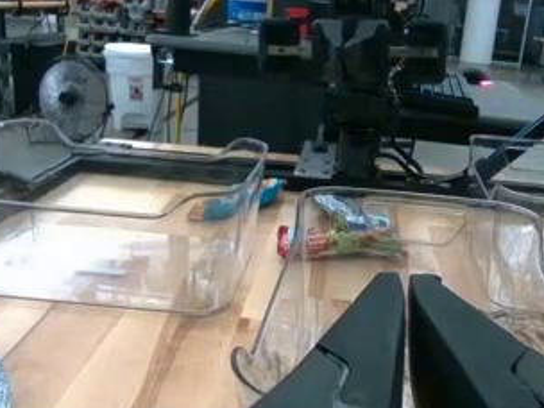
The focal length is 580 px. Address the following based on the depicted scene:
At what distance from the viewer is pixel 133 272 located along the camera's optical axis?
46.7cm

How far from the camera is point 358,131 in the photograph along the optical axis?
2.324ft

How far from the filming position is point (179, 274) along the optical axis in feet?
1.52

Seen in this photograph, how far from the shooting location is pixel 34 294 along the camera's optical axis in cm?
47.9

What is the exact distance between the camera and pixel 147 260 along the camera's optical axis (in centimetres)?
46.4

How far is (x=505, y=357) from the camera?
0.225 feet

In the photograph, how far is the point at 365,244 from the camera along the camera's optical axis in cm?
56.6

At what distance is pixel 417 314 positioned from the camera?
0.09 meters

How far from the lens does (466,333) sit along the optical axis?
0.08 m

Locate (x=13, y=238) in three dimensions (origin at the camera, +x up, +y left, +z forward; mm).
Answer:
(-27, 199, 481)

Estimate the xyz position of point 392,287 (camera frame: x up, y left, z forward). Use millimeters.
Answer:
(-14, -21, 97)
